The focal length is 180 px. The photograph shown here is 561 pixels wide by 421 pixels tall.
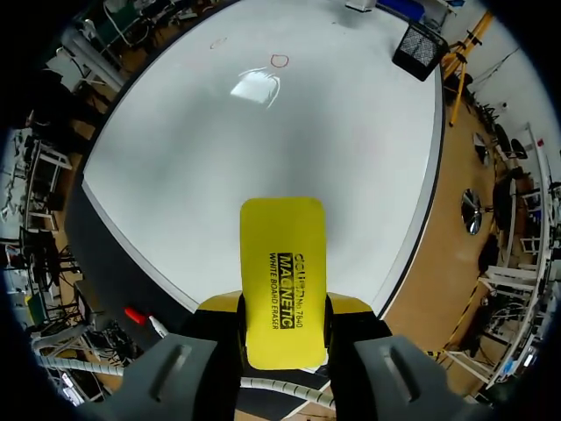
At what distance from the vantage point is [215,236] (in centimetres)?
18.9

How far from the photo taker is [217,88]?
207mm

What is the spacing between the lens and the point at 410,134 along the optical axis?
19.1cm

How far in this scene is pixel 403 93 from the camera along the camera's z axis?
19.8 centimetres

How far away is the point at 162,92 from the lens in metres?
0.214

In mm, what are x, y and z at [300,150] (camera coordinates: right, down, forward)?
(16, -70, 193)

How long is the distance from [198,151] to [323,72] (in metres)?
0.205

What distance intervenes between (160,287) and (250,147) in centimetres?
20.8

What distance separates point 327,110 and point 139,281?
0.343 meters

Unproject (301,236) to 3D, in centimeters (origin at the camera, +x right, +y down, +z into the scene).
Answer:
(0.8, 1.1, 9.7)

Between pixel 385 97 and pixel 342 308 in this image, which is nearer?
pixel 342 308

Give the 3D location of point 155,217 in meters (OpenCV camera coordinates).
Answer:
(-0.165, 0.004, 0.194)

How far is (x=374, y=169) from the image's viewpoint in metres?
0.189

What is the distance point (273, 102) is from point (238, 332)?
0.234m

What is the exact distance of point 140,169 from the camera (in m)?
0.201

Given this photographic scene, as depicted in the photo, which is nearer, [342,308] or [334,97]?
[342,308]

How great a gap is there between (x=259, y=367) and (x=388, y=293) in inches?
6.56

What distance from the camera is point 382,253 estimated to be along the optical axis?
18.1 cm

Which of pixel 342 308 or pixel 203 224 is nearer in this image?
pixel 342 308

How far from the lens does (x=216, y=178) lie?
0.194 metres

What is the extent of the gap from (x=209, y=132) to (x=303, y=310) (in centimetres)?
21.6
